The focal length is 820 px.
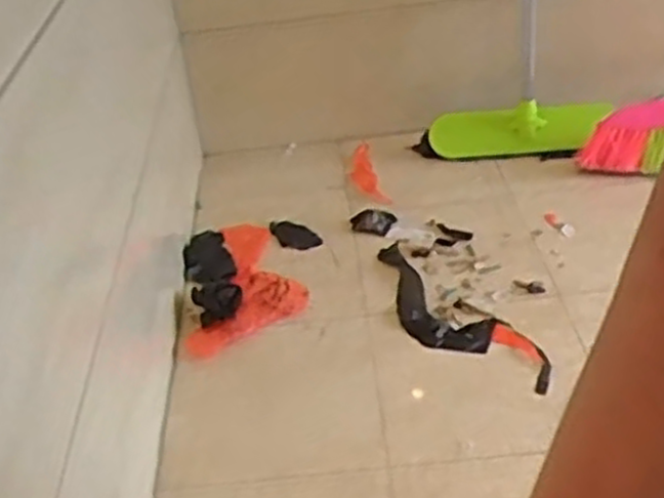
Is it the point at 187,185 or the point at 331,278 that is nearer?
the point at 331,278

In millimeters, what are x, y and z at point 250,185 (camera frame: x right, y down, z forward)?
(-154, -119, 1536)

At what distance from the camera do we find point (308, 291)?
49.60 inches

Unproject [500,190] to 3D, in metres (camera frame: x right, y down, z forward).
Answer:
(0.310, -0.109, 1.514)

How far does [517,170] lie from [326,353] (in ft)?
1.998

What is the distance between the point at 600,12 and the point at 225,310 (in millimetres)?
959

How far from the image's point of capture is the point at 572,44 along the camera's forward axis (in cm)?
161.9

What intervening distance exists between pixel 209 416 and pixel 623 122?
0.932 metres

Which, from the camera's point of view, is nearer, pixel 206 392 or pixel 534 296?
pixel 206 392

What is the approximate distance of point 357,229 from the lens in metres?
1.433

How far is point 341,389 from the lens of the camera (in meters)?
1.118

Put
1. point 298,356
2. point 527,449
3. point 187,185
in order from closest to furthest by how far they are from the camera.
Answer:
point 527,449 < point 298,356 < point 187,185

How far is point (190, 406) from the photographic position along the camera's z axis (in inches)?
41.92

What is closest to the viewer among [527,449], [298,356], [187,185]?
[527,449]

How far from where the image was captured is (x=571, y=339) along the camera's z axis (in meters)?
1.169

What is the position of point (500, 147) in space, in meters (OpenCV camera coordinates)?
(0.327, -0.198, 1.596)

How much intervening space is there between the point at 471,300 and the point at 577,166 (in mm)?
428

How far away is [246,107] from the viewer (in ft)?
5.030

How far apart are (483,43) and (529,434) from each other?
36.41 inches

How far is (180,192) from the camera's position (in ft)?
4.835

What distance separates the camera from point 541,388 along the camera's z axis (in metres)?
1.107

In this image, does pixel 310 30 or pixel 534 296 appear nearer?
pixel 534 296

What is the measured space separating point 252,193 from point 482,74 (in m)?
0.564
